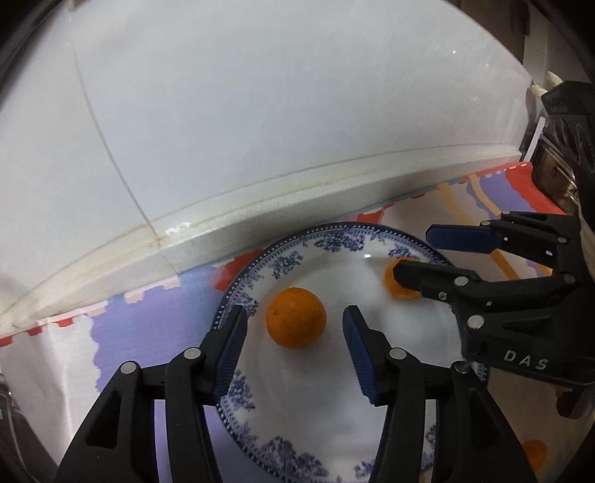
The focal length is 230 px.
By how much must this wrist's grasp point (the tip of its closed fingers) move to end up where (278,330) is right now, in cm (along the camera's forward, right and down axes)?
(0.5, -1.0, 1.3)

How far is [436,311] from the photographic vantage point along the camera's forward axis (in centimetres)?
15.6

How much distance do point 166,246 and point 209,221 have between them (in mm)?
42

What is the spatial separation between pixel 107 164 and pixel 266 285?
0.151 m

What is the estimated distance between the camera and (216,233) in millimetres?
177

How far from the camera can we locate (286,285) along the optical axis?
180 mm

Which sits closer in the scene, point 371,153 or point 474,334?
point 474,334

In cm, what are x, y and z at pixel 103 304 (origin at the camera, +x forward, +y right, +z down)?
(16.4, -19.1, 5.2)

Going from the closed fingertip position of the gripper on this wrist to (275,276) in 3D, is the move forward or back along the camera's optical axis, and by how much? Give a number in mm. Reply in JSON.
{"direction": "forward", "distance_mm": 51}

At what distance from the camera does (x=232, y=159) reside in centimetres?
15.0

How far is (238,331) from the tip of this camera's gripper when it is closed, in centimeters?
3.8

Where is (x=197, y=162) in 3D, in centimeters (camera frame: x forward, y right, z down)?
(14.0, -6.8, -6.2)

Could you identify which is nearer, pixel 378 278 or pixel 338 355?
pixel 338 355

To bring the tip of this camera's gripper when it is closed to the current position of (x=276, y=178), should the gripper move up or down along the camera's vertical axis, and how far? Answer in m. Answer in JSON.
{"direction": "up", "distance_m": 0.095}

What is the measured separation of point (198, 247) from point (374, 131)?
7.23 inches

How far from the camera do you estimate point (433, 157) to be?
0.221 m

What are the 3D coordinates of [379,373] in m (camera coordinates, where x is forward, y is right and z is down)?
(0.071, 0.031, 0.044)

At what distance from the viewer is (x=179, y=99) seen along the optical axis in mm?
101

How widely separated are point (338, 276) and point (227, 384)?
0.417 ft

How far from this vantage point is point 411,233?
0.680ft

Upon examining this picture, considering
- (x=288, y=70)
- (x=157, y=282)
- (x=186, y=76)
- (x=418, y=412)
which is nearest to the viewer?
(x=418, y=412)

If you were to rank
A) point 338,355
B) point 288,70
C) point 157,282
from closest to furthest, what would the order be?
point 288,70 → point 338,355 → point 157,282

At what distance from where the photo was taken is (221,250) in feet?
0.621

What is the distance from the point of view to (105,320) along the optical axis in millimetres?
159

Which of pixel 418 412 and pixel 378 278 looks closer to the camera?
pixel 418 412

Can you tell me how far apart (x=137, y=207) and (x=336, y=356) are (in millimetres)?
183

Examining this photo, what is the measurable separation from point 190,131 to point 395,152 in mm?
191
